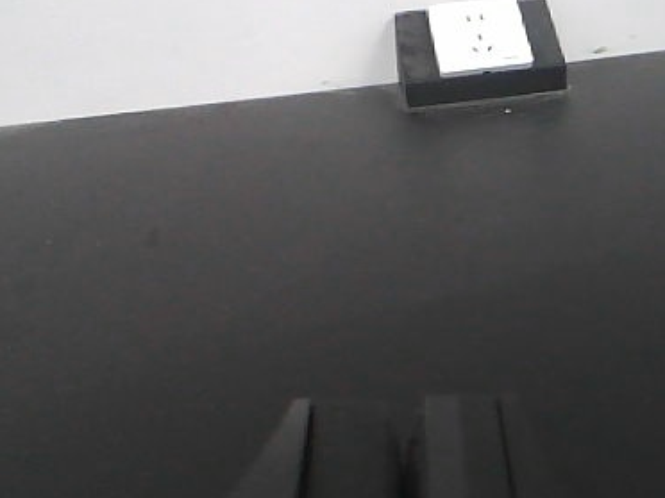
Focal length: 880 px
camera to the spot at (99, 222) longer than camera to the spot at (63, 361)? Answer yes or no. yes
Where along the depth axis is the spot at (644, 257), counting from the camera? 49.2cm
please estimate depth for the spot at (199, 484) 37.2cm
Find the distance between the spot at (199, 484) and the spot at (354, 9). 57.2cm
